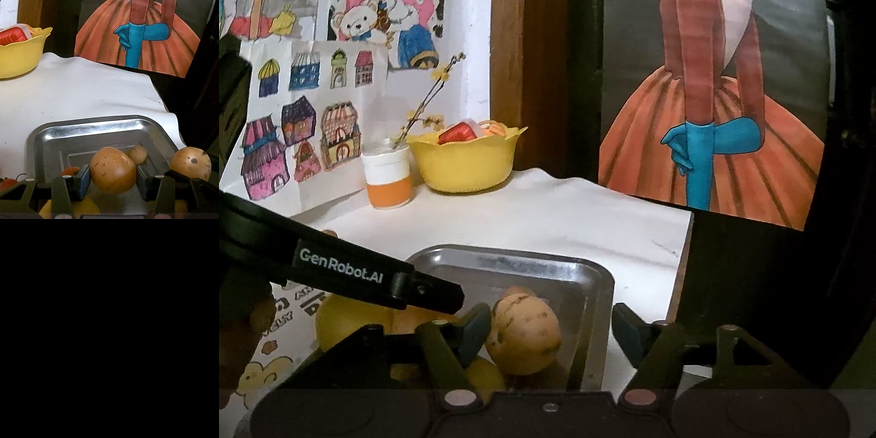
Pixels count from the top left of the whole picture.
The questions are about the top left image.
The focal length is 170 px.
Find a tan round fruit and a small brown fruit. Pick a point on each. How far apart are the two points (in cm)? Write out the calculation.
Tan round fruit: pixel (113, 170), depth: about 13.5 cm
Small brown fruit: pixel (137, 154), depth: about 21.1 cm
Gap in the image plane: about 3.1 cm
Depth gap = 21.1 - 13.5 = 7.6 cm
Straight-line distance = sqrt(gap in the image plane^2 + depth gap^2) = sqrt(3.1^2 + 7.6^2) = 8.2 cm
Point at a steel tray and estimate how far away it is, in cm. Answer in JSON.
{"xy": [88, 127], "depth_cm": 25.0}
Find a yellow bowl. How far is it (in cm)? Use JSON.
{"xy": [11, 58], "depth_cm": 27.8}
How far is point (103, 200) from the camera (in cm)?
17.6
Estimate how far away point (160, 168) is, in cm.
22.2
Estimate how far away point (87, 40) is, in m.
0.65
